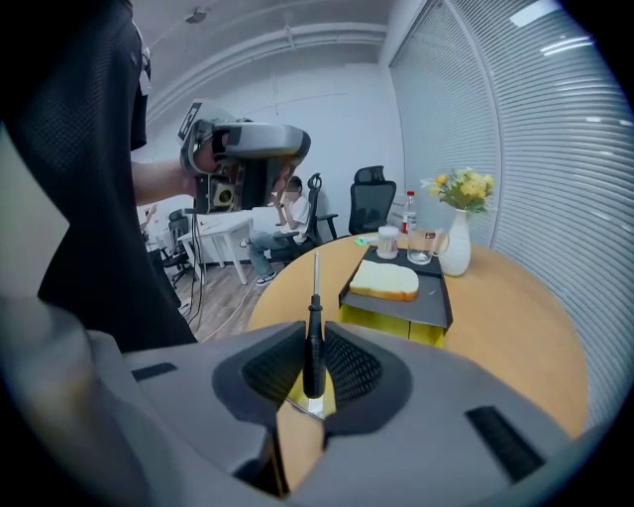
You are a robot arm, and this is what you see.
Which lies at the greater depth: the black tray seen at (428, 303) or the screwdriver seen at (313, 331)? the black tray
Which lies at the greater depth: the spot at pixel (275, 322) or the spot at pixel (429, 328)? the spot at pixel (275, 322)
Which lies at the greater depth: the spot at pixel (241, 277) or the translucent yellow container seen at (391, 325)? the spot at pixel (241, 277)
